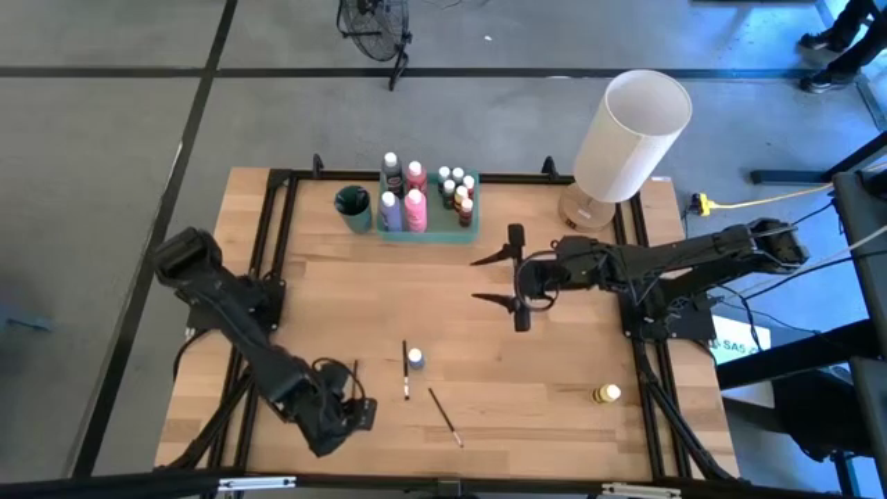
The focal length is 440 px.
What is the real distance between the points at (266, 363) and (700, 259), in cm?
69.0
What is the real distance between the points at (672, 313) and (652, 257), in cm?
26.7
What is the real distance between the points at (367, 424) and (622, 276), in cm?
50.6
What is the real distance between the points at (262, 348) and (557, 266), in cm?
49.1
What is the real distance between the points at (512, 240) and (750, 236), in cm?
36.2
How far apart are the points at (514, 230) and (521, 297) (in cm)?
11.9
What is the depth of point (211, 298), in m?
0.642
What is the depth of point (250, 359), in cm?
66.6
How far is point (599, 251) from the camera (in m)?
0.673
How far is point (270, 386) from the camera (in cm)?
67.1
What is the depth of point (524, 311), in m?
0.755
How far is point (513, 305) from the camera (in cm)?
77.2
